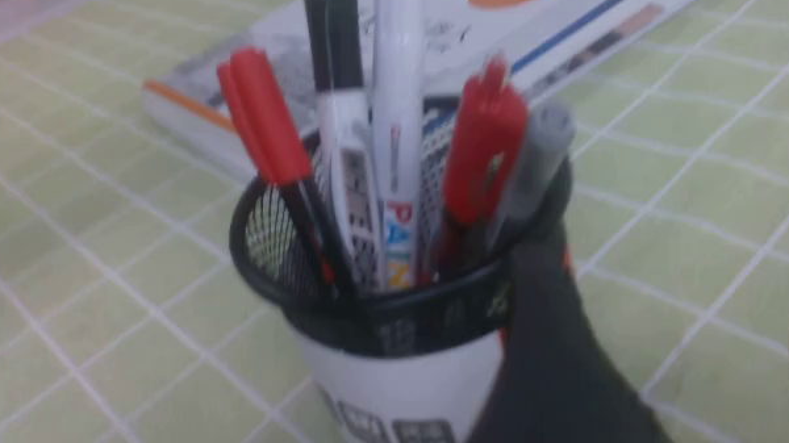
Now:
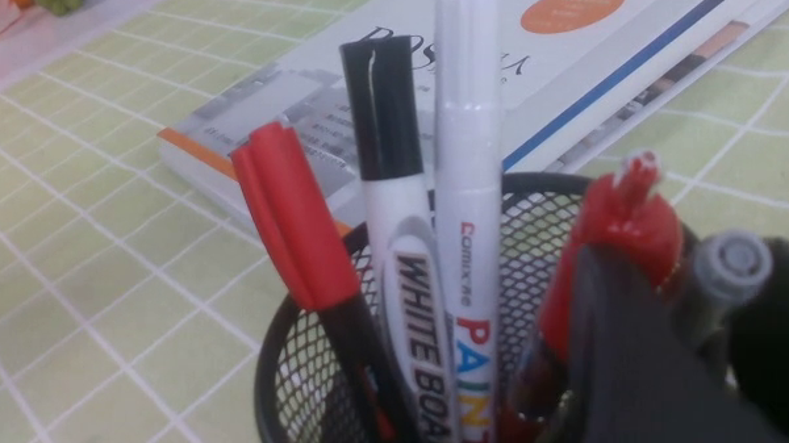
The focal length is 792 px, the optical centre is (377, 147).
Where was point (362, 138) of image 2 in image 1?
[317, 62]
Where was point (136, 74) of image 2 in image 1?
[118, 38]
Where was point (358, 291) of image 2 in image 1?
[310, 174]
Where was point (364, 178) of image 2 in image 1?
[319, 89]
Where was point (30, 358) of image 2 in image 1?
[24, 271]
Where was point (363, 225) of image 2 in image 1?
[317, 130]
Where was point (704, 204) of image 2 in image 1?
[605, 151]
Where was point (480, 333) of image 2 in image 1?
[404, 213]
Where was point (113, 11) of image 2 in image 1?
out of view
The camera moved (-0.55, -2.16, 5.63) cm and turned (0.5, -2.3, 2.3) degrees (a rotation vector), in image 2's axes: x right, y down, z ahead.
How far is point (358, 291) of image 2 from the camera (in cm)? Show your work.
In image 1: (310, 174)
Lens distortion: small
Corrected for the turn = (310, 174) rotated by (-0.5, 2.3, -2.3) degrees = (343, 183)
Shift in y = 183 − 291 = -108 px
Pixels from centre = 183 − 147 = 36 px
Depth = (focal length × move down − pixels from centre × move ahead) ÷ shift = (792 × (-2.16) − 36 × 5.63) ÷ (-108) = (-1710.72 − 202.68) ÷ (-108) = -1913.4 ÷ (-108) = 17.7 cm
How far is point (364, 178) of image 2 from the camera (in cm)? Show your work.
In image 1: (319, 89)
Lens distortion: small
Corrected for the turn = (319, 89) rotated by (-0.5, 2.3, -2.3) degrees = (349, 98)
Shift in y = 98 − 178 = -80 px
Pixels from centre = 98 − 147 = -49 px
Depth = (focal length × move down − pixels from centre × move ahead) ÷ shift = (792 × (-2.16) − (-49) × 5.63) ÷ (-80) = (-1710.72 − (-275.87)) ÷ (-80) = -1434.85 ÷ (-80) = 17.9 cm
